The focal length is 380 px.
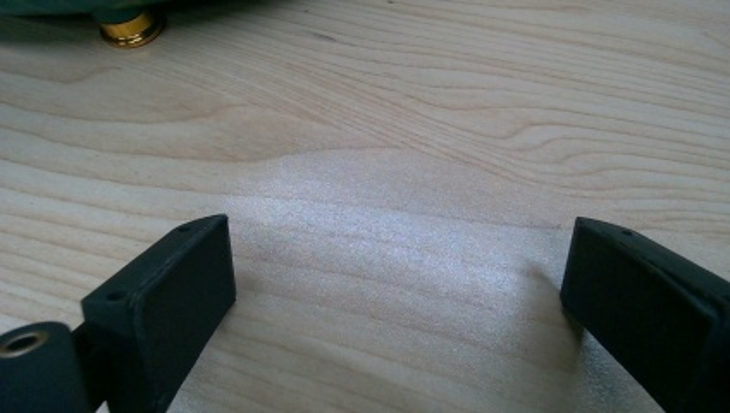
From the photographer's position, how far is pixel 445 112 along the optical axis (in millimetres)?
128

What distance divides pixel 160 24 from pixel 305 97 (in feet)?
0.227

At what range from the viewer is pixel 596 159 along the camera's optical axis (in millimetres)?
120

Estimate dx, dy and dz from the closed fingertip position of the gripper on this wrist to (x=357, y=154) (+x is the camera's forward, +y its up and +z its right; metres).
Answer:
(0.008, 0.023, -0.011)

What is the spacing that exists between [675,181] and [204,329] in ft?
0.454

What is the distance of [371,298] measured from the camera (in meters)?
0.100

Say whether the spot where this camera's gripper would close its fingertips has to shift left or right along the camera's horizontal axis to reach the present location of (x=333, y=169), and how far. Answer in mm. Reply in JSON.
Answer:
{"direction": "left", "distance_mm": 19}

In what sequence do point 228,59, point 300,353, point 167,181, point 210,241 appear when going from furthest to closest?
point 228,59 > point 167,181 > point 300,353 > point 210,241

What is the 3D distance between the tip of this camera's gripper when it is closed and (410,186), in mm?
14

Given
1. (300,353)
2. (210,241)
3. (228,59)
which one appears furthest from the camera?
(228,59)

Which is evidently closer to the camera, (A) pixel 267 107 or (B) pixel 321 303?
(B) pixel 321 303

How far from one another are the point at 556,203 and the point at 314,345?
81 mm

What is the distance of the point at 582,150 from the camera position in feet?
0.397

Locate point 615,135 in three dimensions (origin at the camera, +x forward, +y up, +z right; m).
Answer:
(0.124, 0.024, 0.084)

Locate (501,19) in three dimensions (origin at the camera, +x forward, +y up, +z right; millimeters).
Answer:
(149, 75, 55)

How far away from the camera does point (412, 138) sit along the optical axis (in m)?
0.123

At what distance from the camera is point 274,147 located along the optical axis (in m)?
0.122

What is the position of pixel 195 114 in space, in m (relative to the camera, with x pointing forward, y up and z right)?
(0.128, 0.031, -0.058)

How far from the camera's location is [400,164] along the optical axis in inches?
4.67

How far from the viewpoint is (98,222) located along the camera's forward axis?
0.358 feet

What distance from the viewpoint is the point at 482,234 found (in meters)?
0.108

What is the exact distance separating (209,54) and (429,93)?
84 millimetres

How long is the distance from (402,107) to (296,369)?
0.088 metres

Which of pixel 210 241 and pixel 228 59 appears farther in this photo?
pixel 228 59

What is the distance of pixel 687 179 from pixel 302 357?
0.418 ft

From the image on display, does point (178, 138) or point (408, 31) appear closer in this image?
point (178, 138)

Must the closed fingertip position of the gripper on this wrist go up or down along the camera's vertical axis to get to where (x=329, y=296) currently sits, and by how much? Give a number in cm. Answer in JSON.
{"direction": "down", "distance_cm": 1.8}
